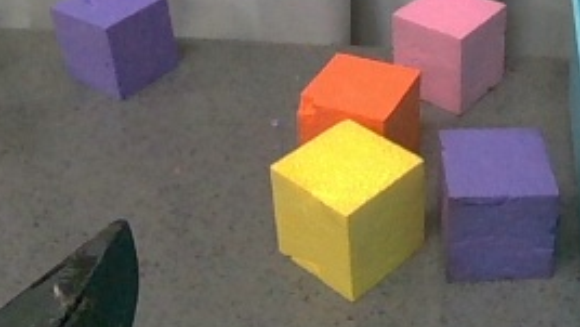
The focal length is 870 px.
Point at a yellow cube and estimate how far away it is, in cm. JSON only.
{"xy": [347, 191], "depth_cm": 44.3}
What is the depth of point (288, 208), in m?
0.465
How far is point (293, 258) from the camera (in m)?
0.485
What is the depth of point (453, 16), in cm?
60.9
